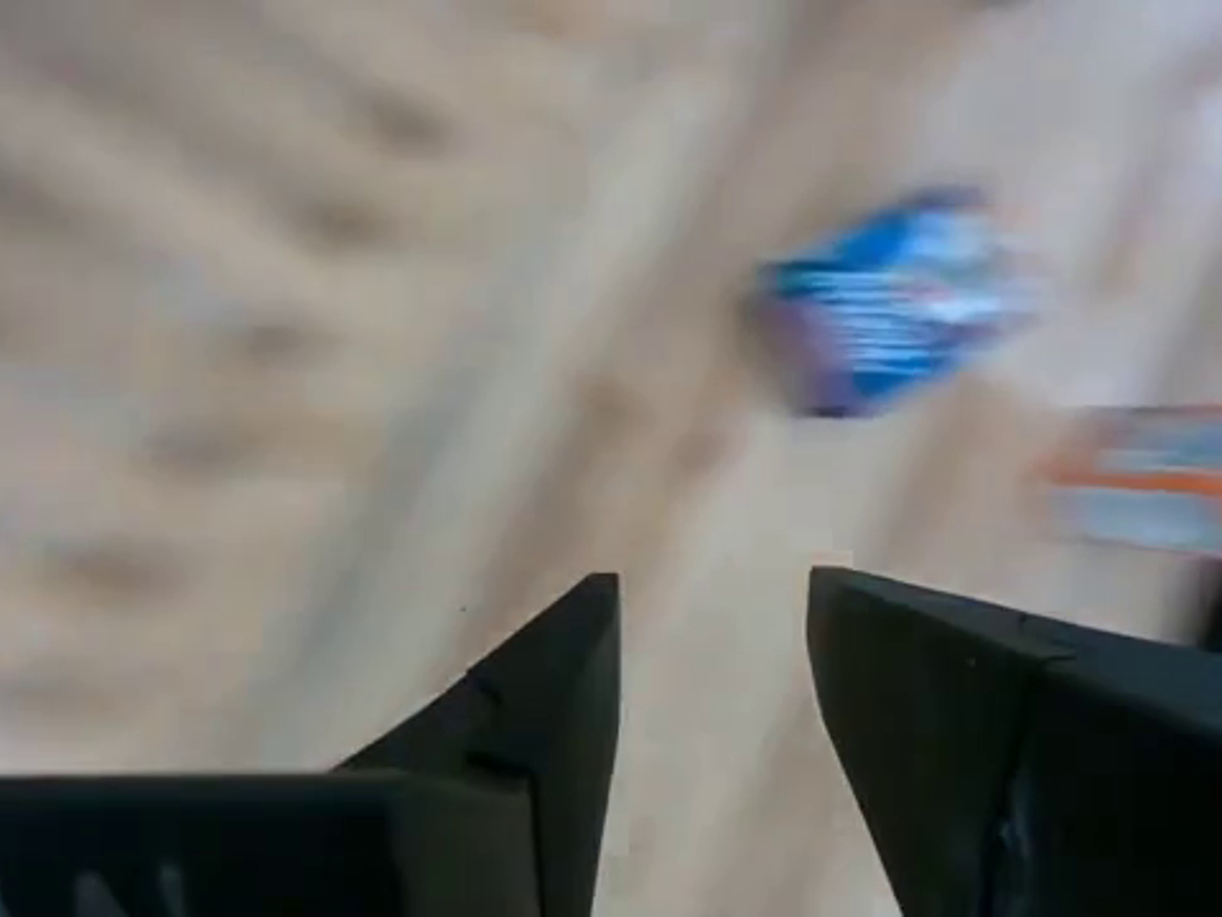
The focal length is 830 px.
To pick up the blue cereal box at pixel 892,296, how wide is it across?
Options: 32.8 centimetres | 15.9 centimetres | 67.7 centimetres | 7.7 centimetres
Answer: 7.7 centimetres
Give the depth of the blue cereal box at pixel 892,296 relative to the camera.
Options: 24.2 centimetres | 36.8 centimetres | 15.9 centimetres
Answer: 36.8 centimetres
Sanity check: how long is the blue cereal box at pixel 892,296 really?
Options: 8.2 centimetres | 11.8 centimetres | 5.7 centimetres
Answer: 11.8 centimetres
